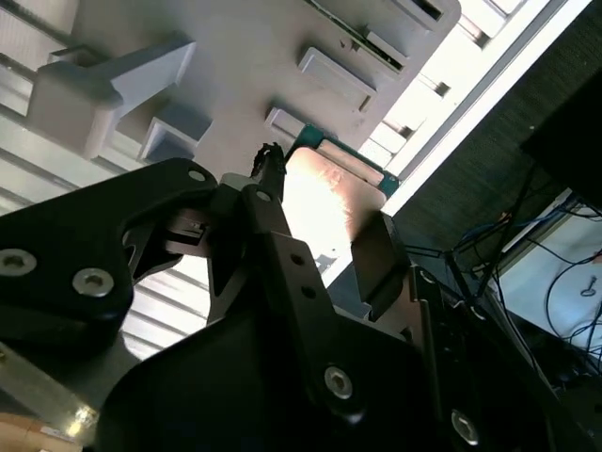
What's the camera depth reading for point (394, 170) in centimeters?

31.1 centimetres

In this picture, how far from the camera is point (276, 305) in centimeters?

7.8 centimetres

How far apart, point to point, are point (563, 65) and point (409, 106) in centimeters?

105.3 centimetres

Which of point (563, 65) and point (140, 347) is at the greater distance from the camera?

Point (563, 65)

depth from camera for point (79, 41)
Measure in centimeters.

26.0 centimetres

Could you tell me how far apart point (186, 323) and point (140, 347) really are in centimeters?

7.8 centimetres

